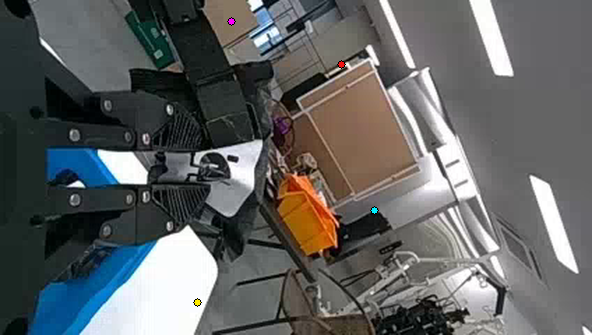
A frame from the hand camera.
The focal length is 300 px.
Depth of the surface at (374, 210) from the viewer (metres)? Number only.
5.02
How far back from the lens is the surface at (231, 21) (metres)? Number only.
3.01
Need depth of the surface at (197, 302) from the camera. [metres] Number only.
0.57
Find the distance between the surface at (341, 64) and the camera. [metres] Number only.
5.29
